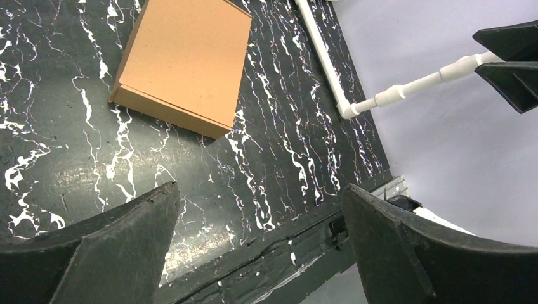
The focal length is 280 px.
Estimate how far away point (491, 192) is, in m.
0.70
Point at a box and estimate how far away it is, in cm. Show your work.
Pixel: (180, 71)
Edges: (129, 41), (241, 76)
Span in the image = sqrt((241 - 129)**2 + (76 - 41)**2) = 117 px
Actual span ~ 18.8 cm
Distance = focal length * actual span / span in the image = 280 * 18.8 / 117 = 45.0 cm
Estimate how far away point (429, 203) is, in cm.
82.9
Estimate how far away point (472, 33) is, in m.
0.66
